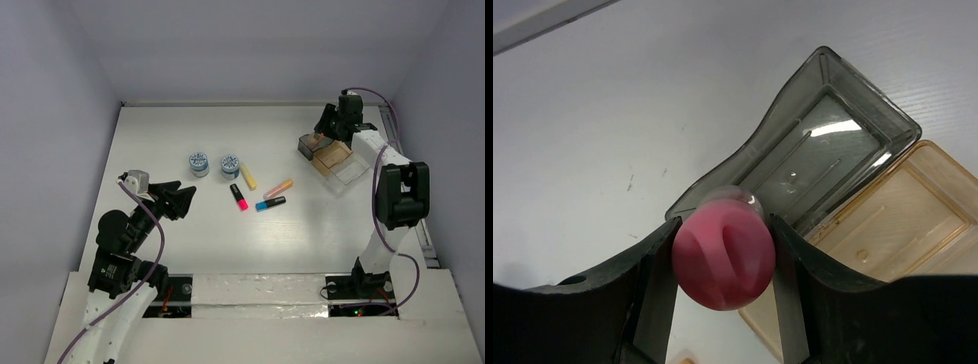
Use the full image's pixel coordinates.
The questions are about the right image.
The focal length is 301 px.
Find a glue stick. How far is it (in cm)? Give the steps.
Location: (722, 261)
Opposite edges: (672, 267), (770, 233)
Apparent size = √((770 - 672)² + (267 - 233)²) = 104 px
Physical size ≈ 4.1 cm
Distance from the camera = focal length × physical size / apparent size = 301 × 4.1 / 104 = 11.9 cm
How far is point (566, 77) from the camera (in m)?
0.33
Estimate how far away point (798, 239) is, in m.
0.11
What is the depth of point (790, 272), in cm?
9.1
